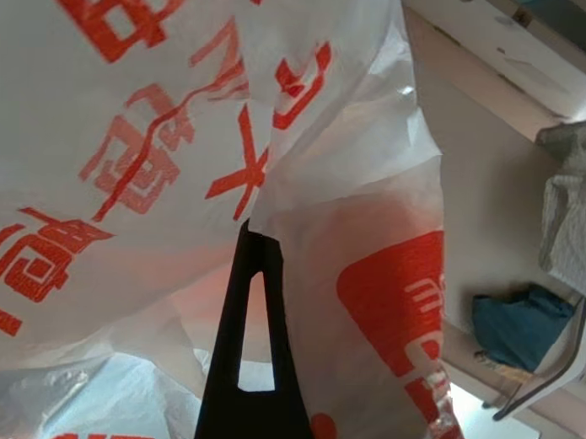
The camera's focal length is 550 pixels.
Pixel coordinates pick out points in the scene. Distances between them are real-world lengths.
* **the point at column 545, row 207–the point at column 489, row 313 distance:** 233 mm
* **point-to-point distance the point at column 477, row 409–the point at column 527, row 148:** 560 mm
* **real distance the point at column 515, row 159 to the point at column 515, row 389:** 473 mm
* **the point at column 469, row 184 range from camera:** 1064 mm
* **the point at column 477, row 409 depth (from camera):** 1196 mm
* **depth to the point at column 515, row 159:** 1049 mm
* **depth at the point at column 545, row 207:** 998 mm
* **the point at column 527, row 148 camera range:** 1044 mm
